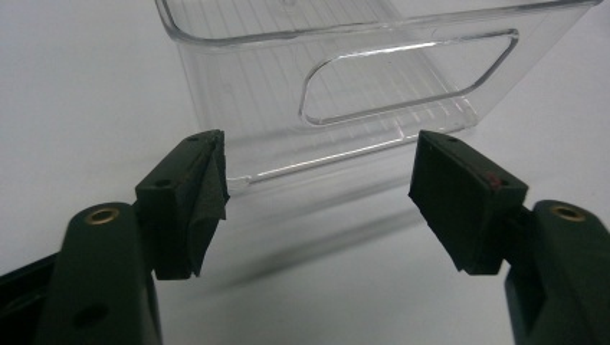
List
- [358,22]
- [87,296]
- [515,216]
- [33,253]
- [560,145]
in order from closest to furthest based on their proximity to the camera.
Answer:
[87,296], [515,216], [33,253], [560,145], [358,22]

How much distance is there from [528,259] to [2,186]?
0.618 ft

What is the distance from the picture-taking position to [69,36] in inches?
6.96

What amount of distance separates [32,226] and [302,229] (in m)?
0.11

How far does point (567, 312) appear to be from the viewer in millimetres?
53

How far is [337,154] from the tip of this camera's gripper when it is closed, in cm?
5.4

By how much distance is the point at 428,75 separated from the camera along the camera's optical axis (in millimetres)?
198

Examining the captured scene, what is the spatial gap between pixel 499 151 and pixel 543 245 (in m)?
0.13

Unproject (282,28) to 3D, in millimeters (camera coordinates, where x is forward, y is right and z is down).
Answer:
(204, -15, -95)

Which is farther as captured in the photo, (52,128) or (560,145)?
(560,145)

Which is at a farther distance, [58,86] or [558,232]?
[58,86]

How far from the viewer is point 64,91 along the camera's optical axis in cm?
15.8

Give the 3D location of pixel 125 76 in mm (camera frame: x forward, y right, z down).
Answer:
(168, -97, -52)

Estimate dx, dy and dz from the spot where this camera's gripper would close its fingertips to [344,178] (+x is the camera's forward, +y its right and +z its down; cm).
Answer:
(4.7, 1.5, 0.8)

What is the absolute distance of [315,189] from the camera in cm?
15.0

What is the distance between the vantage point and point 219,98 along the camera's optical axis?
93 millimetres

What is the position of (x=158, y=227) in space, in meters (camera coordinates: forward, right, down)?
(0.074, -0.035, 0.013)

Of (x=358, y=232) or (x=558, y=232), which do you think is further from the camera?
(x=358, y=232)

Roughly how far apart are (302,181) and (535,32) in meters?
0.11

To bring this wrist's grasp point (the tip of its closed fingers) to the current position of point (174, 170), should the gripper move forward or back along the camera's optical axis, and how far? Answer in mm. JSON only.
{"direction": "back", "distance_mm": 29}

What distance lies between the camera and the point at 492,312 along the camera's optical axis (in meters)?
0.13

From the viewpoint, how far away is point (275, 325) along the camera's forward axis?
119 mm

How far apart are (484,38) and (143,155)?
0.15 metres

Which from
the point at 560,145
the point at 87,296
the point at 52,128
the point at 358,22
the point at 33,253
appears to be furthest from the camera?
the point at 358,22

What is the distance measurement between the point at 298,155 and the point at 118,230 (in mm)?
99

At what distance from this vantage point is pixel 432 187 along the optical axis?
98mm

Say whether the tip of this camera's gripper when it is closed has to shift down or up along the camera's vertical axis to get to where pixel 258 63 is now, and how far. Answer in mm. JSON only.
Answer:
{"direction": "up", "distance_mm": 25}
